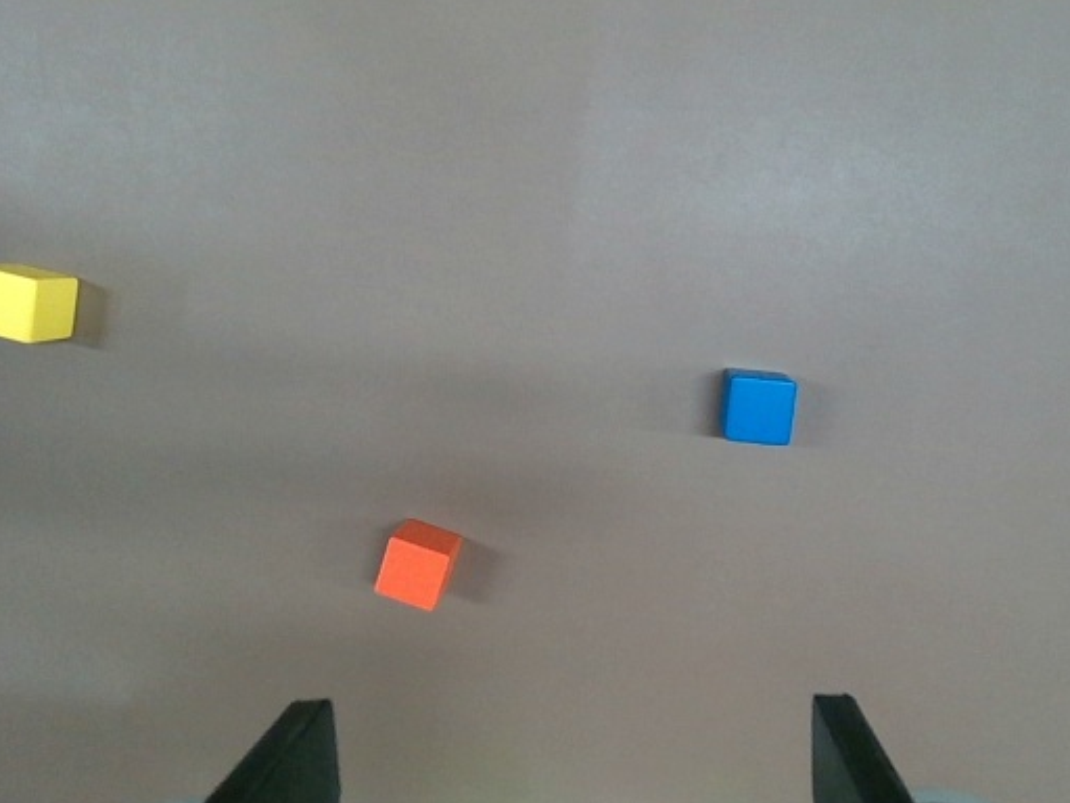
A cursor meant for the yellow cube located at column 17, row 302 was placed on the red block located at column 421, row 548 by mistake. Which direction, as seen in this photo, corrects it: left or right?
[a] right
[b] left
[b]
What sign is the yellow cube located at column 17, row 302's horizontal offset from centre if leftward counts as positive, positive or negative?
[a] positive
[b] negative
[a]
Reading the image from its top edge downward, does the red block located at column 421, row 548 come before the yellow cube located at column 17, row 302?
[a] no
[b] yes
[a]
Sweeping your eyes right to left across the picture, which one do you see second, the blue block located at column 759, row 400 or the red block located at column 421, row 548?
[a] the red block
[b] the blue block
[a]
